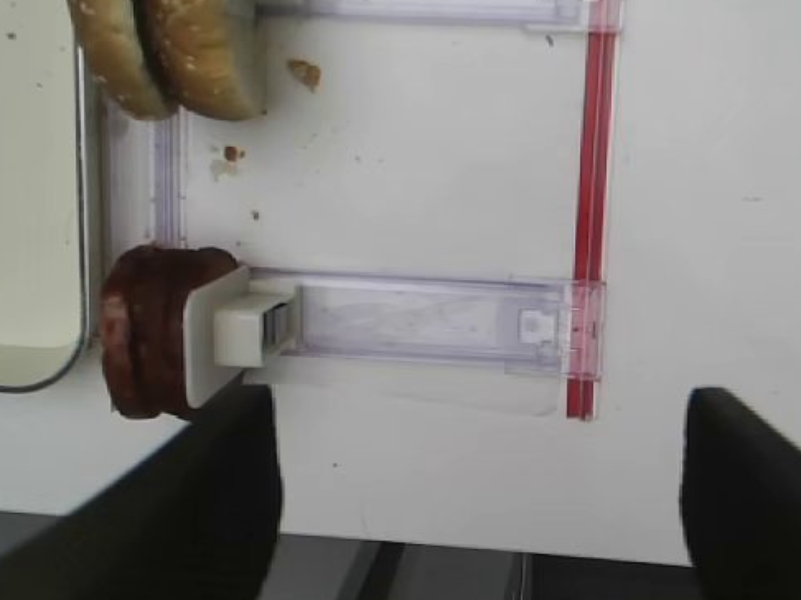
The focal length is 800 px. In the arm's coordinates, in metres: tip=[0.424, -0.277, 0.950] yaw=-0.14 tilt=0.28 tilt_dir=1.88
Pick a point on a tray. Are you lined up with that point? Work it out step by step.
Tray: pixel (17, 271)
Spot straight below the gripper: (540, 253)
Gap right in the picture ≈ -0.206 m
Gap up in the picture ≈ -0.011 m
Picture right, in the arm's axes = (cos(yaw), sin(yaw)) = (cos(-0.14), sin(-0.14)) = (0.990, -0.140)
Picture up, in the arm's axes = (-sin(yaw), cos(yaw)) = (0.140, 0.990)
Move = gap right × picture right + gap up × picture up = -0.206 × (0.990, -0.140) + (-0.011) × (0.140, 0.990) = (-0.205, 0.018) m
Goal = tip + move = (0.424, -0.277) + (-0.205, 0.018) = (0.219, -0.259) m
Length of the move = √((-0.205)² + 0.018²) = 0.206 m
Lined up (within 0.02 m)? 0.206 ≥ 0.02, so no
